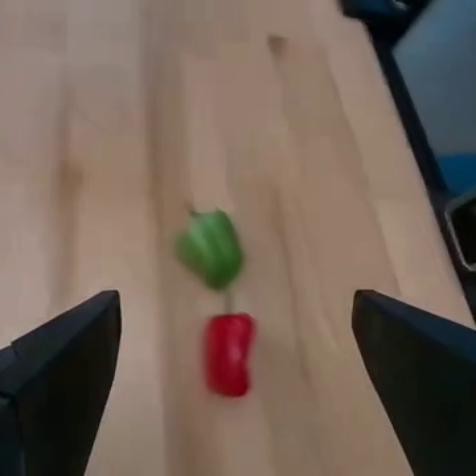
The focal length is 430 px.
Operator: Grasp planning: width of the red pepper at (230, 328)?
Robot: 1.8 cm.
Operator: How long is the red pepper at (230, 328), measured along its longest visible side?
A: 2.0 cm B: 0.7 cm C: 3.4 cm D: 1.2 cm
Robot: C
